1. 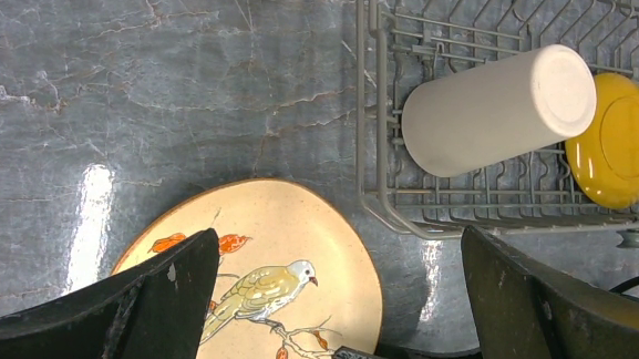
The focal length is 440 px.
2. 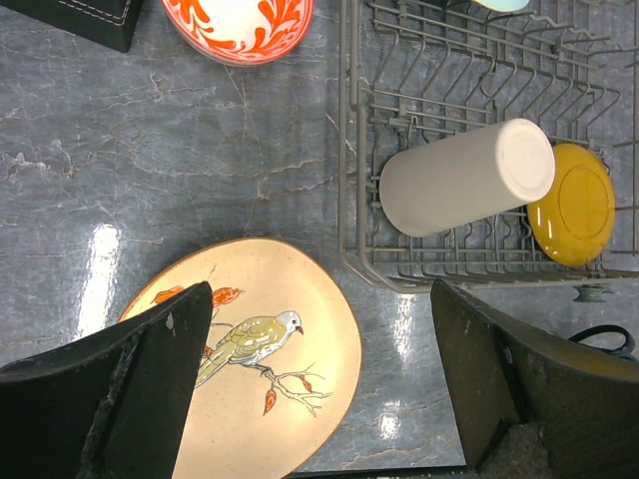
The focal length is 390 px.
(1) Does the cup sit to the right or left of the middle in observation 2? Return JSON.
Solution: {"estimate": "right"}
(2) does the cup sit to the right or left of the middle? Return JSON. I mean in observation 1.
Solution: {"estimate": "right"}
